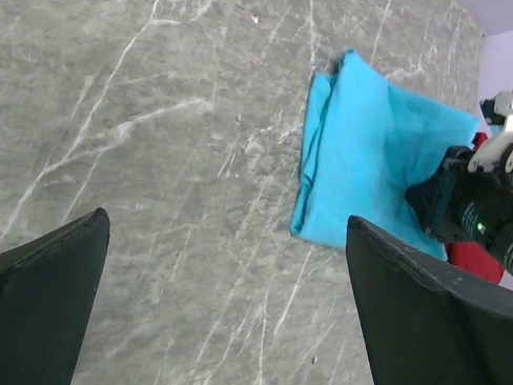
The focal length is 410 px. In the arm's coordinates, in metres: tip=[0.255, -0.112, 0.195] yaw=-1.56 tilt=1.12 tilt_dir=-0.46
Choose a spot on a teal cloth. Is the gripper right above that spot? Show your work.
Teal cloth: at (377, 137)
Spot straight below the gripper: (52, 208)
Error right in the picture: about 0.378 m
Error up in the picture: about 0.087 m
Picture right, in the arm's axes = (cos(yaw), sin(yaw)) = (cos(-1.56), sin(-1.56)) = (0.011, -1.000)
Picture up, in the arm's axes = (-sin(yaw), cos(yaw)) = (1.000, 0.011)
Move = error right * picture right + error up * picture up = 0.378 * (0.011, -1.000) + 0.087 * (1.000, 0.011) = (0.091, -0.377) m
New position = tip + move = (0.255, -0.112) + (0.091, -0.377) = (0.346, -0.489) m
Distance to move = sqrt(0.091^2 + (-0.377)^2) = 0.388 m
Lined up (within 0.02 m)? 0.388 >= 0.02, so no
